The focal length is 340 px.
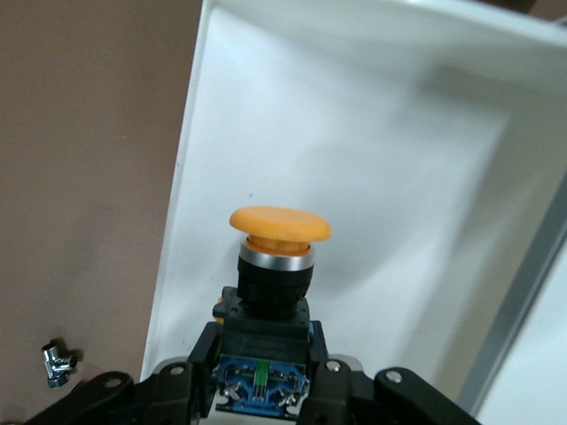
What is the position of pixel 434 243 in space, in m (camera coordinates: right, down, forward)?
(0.121, 0.024, 0.278)

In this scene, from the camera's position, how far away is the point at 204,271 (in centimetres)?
28.5

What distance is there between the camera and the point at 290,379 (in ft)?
0.433

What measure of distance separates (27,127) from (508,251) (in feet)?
1.658

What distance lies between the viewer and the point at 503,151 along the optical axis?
0.256 metres

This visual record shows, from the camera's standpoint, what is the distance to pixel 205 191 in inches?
10.51

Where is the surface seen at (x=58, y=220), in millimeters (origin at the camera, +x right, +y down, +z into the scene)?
(-280, 8, 419)

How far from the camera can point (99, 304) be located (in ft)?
1.482

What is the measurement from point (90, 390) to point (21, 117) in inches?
15.86

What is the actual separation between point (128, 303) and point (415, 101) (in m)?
0.415

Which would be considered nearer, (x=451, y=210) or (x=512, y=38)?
(x=512, y=38)

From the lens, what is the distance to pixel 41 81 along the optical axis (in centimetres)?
37.3

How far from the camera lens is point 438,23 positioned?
0.661 ft

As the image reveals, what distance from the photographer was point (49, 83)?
0.373 m

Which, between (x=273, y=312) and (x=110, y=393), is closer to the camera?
(x=110, y=393)

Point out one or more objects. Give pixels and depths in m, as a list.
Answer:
- button (279, 231): 0.132 m
- white drawer floor (390, 176): 0.264 m

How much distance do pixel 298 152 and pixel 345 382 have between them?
18.1cm

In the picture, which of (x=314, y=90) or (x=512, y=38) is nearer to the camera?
(x=512, y=38)
